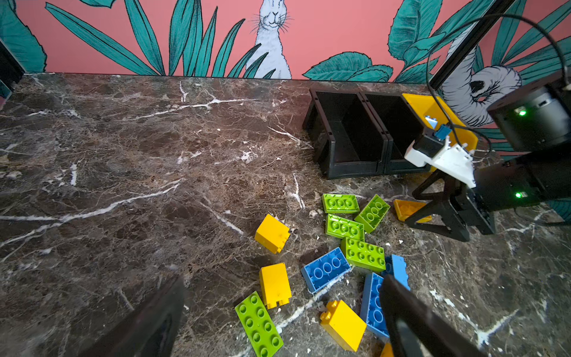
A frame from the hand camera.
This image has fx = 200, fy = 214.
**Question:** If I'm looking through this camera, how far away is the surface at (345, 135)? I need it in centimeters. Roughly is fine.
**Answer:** 48 centimeters, roughly.

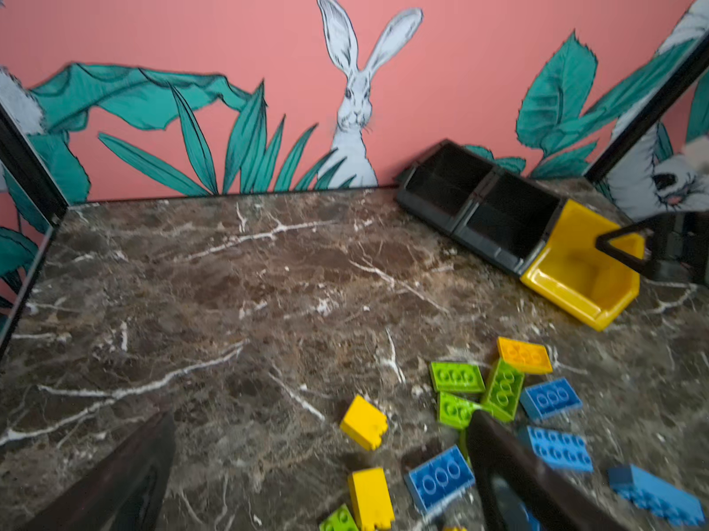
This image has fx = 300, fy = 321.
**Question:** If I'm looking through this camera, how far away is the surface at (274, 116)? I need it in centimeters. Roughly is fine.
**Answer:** 49 centimeters, roughly.

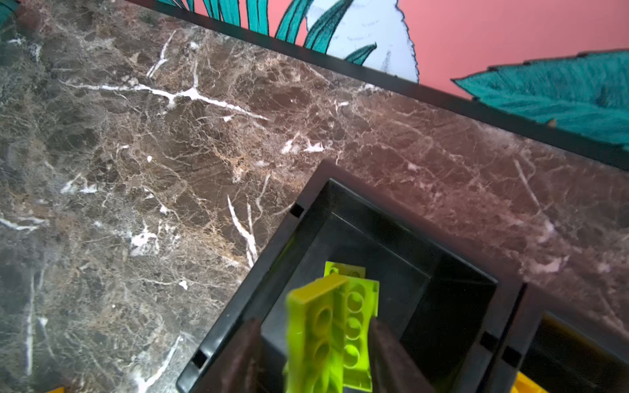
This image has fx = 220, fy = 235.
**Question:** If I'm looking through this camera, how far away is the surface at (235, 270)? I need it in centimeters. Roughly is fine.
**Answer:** 20 centimeters, roughly.

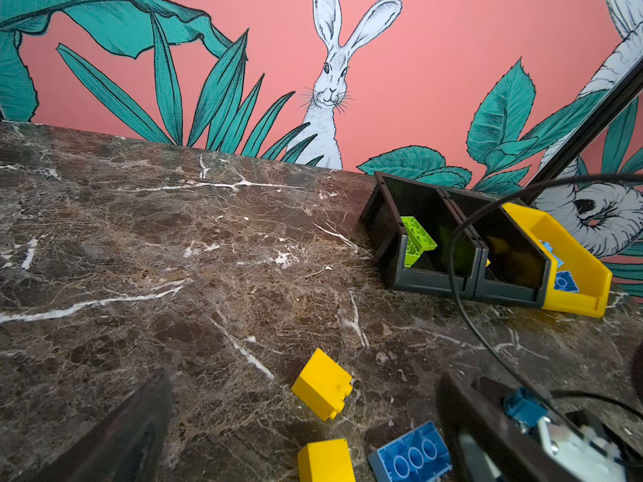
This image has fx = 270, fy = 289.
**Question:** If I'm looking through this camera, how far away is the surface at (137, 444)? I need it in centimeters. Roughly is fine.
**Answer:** 8 centimeters, roughly.

